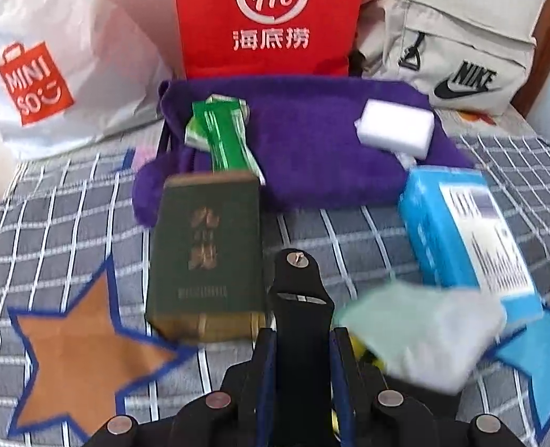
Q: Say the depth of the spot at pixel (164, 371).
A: Roughly 21.7 cm.
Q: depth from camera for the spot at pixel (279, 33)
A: Roughly 36.2 cm.
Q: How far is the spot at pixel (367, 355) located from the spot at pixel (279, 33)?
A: Roughly 37.4 cm.
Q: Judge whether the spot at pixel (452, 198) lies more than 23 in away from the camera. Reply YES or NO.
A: NO.
